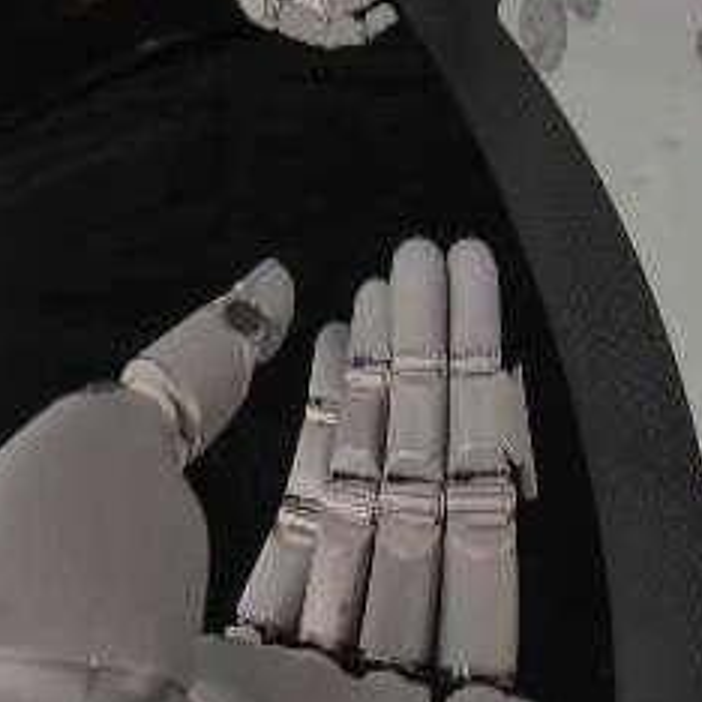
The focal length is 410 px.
Q1. If you measured from the camera, would the surface at (355, 115) or the surface at (91, 370) be closer? Answer in a sentence.
A1. When the surface at (355, 115) and the surface at (91, 370) are compared by distance to the camera, the closer is the surface at (91, 370).

Q2. How far does the surface at (157, 319) lie from the point of view of this shot in inches? Answer in a sentence.
A2. The surface at (157, 319) appears at a camera distance of 29.2 inches.

Q3. From the camera's point of view, which is nearer: the surface at (364, 154) or the surface at (181, 109)? Answer in a sentence.
A3. Of the surface at (364, 154) and the surface at (181, 109), the one in front from the camera's view is the surface at (364, 154).

Q4. Now find how far the surface at (208, 91) is from the surface at (181, 109). Measure in inches. Answer in a sentence.
A4. The straight-line distance between the surface at (181, 109) and the surface at (208, 91) is 3.6 inches.

Q5. Determine whether the surface at (208, 91) is located at a distance greater than 60 inches from the camera. Yes or no?
A5. No

